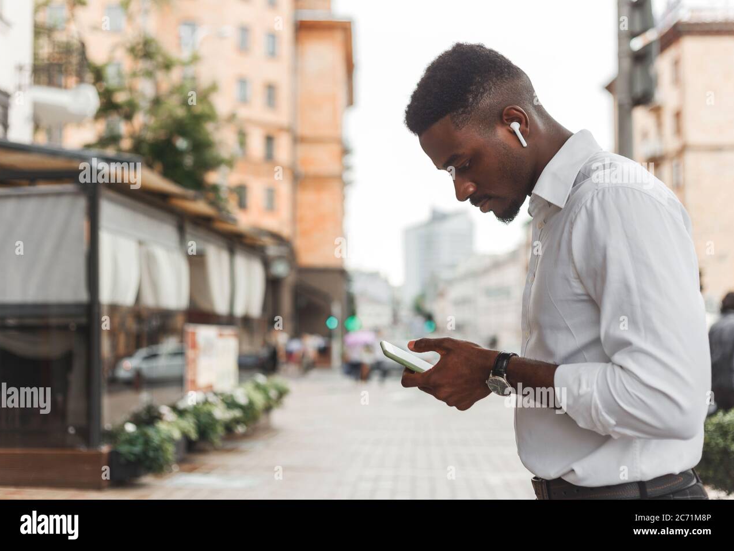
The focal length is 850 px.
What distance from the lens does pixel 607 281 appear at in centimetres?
161

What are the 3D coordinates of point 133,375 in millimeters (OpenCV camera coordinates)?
(-3057, 1306, 11143)

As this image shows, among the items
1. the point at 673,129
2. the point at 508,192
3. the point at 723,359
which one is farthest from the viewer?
the point at 673,129

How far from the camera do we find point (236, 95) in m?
46.3

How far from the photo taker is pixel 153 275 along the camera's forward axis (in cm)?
1050

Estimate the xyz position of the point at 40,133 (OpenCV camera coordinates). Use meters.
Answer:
(-9.79, -4.25, 25.50)

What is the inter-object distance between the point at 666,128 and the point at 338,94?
62.7 feet

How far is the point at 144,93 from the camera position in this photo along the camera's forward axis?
24208mm

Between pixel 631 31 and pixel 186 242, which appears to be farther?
pixel 186 242

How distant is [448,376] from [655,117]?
49.7 m

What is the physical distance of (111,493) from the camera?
27.1 feet

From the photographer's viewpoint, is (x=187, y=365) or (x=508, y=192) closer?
(x=508, y=192)

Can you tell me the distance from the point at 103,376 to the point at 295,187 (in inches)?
1647

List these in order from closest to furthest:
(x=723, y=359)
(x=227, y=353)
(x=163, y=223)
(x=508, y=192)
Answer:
(x=508, y=192) < (x=723, y=359) < (x=163, y=223) < (x=227, y=353)

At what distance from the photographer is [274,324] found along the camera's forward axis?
2020 cm

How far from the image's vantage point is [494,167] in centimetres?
183

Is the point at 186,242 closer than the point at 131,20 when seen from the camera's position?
Yes

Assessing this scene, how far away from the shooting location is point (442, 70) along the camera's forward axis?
6.15 feet

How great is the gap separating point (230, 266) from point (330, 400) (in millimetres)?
10004

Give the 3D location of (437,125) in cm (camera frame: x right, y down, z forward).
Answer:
(15, -32, 184)

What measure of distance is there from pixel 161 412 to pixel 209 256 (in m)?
3.35

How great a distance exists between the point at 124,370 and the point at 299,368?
2714cm

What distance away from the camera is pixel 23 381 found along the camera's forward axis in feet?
27.7
